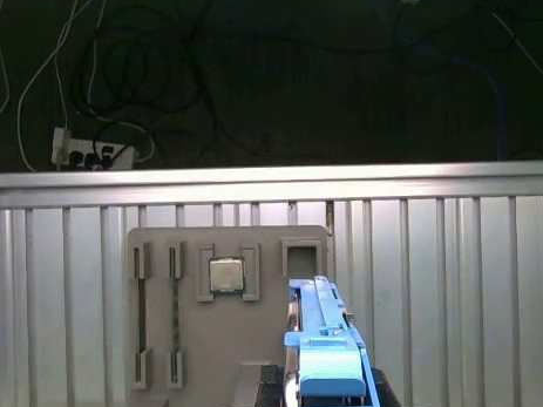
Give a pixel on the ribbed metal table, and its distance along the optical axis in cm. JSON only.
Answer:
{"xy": [488, 268], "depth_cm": 48.5}

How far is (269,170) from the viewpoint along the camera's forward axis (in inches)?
19.44

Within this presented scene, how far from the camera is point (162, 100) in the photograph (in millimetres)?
1331

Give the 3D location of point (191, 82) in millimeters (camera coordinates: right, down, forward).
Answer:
(-224, -342, 1326)

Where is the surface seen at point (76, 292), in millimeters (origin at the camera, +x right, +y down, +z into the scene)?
(-204, 94, 499)

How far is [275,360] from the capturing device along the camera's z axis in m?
0.484

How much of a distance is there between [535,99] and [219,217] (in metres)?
1.194

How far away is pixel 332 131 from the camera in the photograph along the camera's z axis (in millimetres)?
1314

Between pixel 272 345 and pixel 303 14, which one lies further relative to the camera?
pixel 303 14

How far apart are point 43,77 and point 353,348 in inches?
56.59

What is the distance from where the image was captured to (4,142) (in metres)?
1.348

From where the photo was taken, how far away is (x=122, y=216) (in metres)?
0.498

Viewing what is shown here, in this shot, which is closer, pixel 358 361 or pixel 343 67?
pixel 358 361

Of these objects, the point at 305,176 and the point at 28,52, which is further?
the point at 28,52

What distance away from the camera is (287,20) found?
131.1 cm

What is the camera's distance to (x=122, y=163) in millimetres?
1323

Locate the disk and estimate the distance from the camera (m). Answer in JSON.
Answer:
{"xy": [330, 378], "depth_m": 0.122}

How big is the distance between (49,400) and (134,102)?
0.981 metres

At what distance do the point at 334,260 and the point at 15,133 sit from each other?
1192mm
